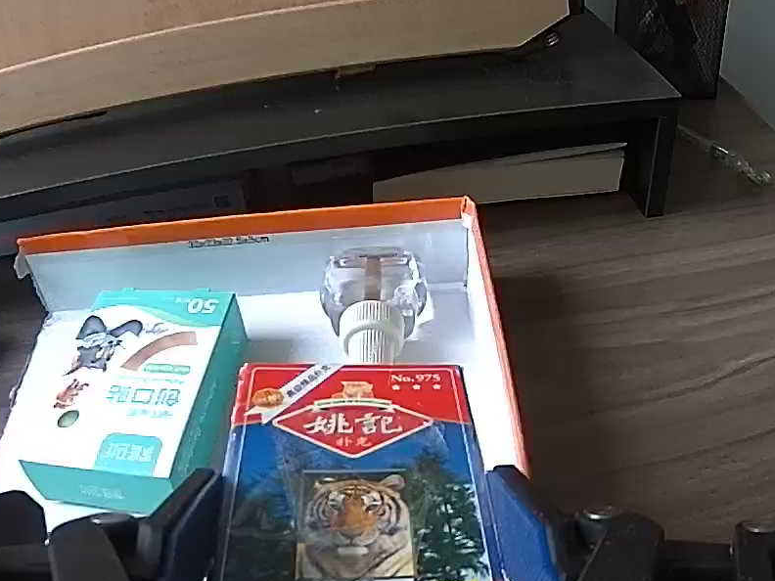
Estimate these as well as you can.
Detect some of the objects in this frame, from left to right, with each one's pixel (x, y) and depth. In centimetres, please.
- teal and white box: [139, 394], 28.6 cm
- small glass bottle: [375, 299], 32.6 cm

